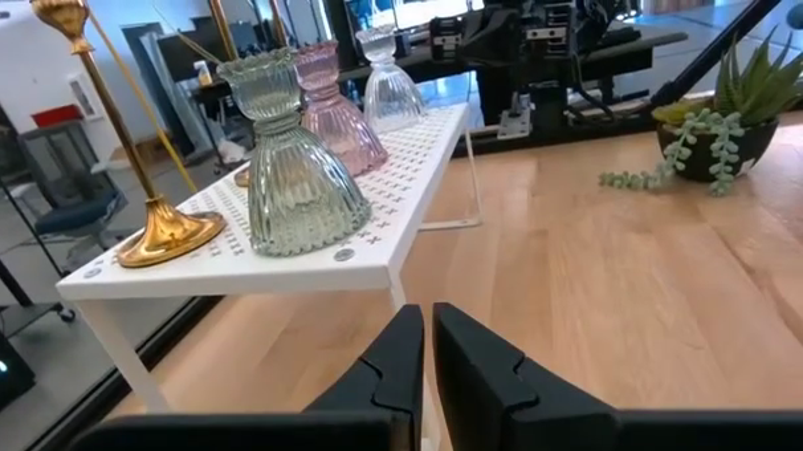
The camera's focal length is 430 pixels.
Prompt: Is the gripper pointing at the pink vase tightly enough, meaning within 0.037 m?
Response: No.

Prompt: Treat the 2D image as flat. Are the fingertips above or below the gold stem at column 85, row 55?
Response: Below.

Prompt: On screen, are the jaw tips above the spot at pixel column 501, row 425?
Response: Yes.

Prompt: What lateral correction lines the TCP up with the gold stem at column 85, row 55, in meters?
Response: Left 0.167 m.

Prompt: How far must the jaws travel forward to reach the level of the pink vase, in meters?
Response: About 0.220 m.

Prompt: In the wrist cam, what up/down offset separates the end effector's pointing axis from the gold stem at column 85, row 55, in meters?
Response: Up 0.072 m.

